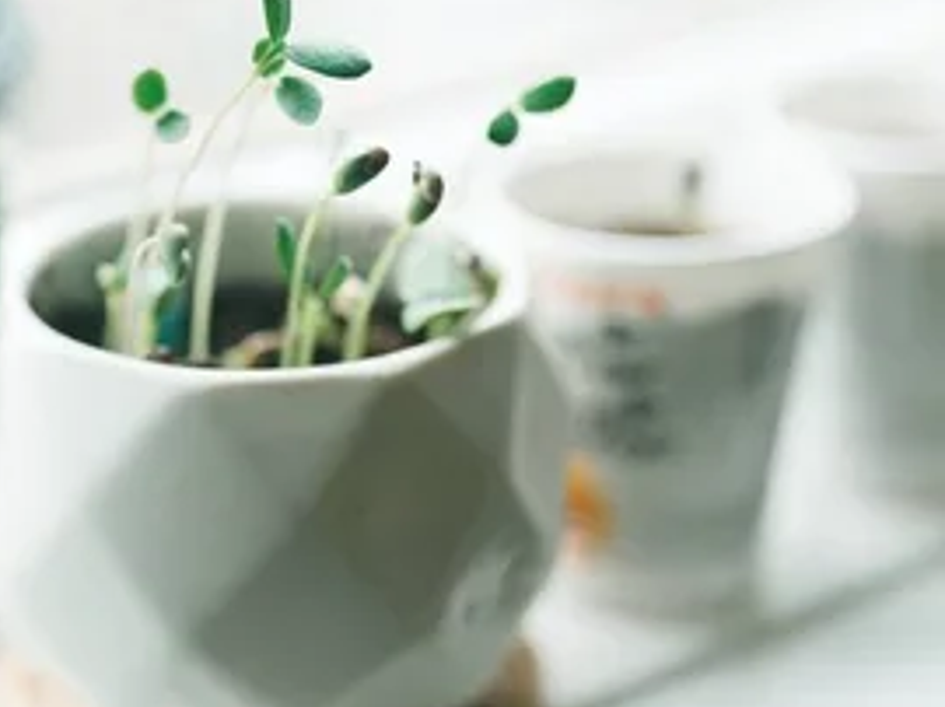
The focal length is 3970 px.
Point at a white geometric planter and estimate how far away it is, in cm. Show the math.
Pixel: (267, 516)
Edge pixels: (1, 474), (547, 565)
Span in pixels = sqrt((547 - 1)**2 + (565 - 474)**2) = 554 px
Real span ~ 9.4 cm
Depth = focal length * real span / span in pixels = 3970 * 9.4 / 554 = 67.4 cm
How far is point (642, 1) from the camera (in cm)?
94.2
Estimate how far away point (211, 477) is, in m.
0.67
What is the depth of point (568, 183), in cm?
79.4
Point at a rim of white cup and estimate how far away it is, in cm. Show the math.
Pixel: (691, 250)
Edge pixels: (509, 204), (855, 201)
Span in pixels = sqrt((855 - 509)**2 + (204 - 201)**2) = 346 px
Real span ~ 6.7 cm
Depth = focal length * real span / span in pixels = 3970 * 6.7 / 346 = 76.9 cm
